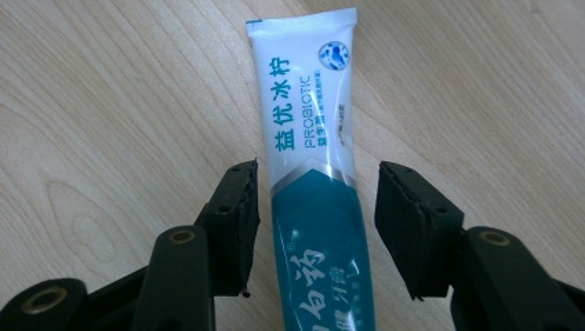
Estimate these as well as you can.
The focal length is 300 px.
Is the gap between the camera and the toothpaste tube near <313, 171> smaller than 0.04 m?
no
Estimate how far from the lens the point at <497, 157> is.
0.131 m
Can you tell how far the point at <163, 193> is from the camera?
0.130 m
